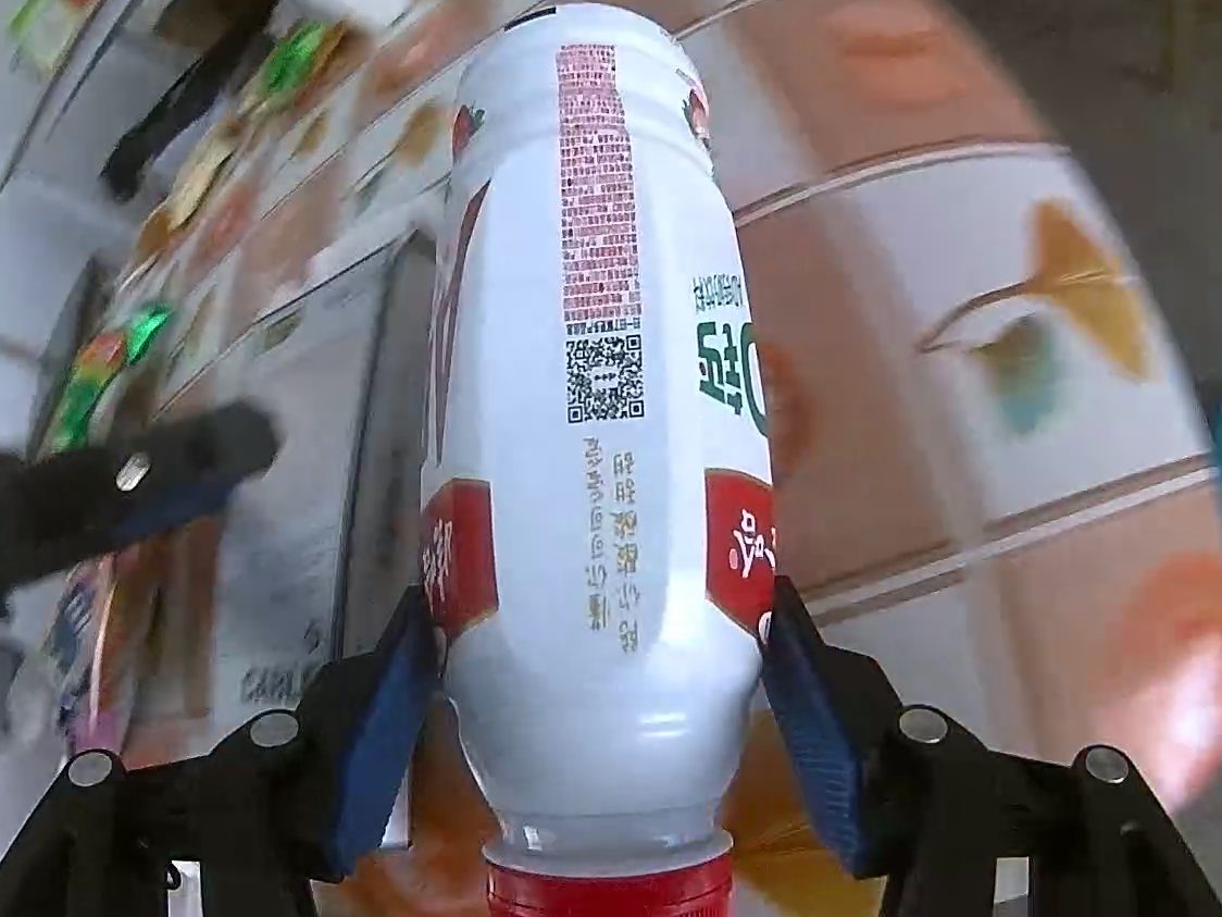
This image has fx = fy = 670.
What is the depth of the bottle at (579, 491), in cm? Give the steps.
Physical size ≈ 5.5 cm
Edge pixels: (422, 494), (768, 488)
Size in the image = √((768 − 422)² + (494 − 488)²) = 346 px
Distance = focal length × physical size / size in the image = 670 × 5.5 / 346 = 10.7 cm
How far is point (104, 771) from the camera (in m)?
0.061
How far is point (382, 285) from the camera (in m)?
0.193
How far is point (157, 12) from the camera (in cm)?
132.7
